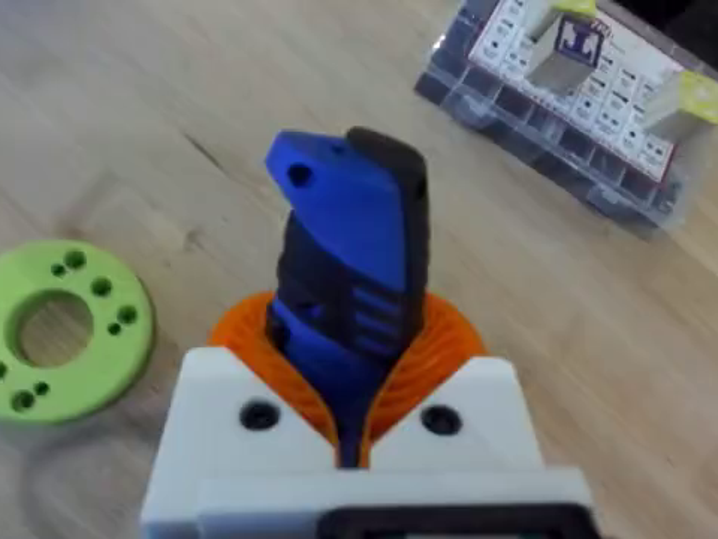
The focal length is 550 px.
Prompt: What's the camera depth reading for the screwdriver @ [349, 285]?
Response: 15.7 cm

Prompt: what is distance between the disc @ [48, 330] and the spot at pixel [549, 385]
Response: 27.7 cm

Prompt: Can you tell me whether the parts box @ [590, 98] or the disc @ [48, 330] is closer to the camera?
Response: the disc

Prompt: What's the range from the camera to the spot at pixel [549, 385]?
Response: 33.1 cm

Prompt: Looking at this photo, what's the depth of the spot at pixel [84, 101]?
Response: 29.9 cm

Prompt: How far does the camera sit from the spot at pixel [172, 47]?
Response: 32.0 cm

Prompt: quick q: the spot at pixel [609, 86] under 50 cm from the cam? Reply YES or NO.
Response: YES

